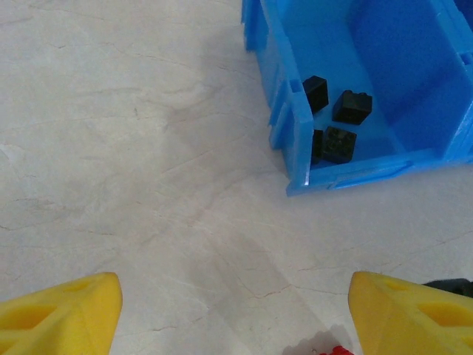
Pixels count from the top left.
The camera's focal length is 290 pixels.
The gripper should point straight at the blue bin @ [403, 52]. How far must it move in each in-plane direction (cm)?
=> Approximately 16.5 centimetres right and 6.0 centimetres up.
Forward distance along the tool axis, fingertips to the blue bin (cm)?
=> Close to 23.4 centimetres.
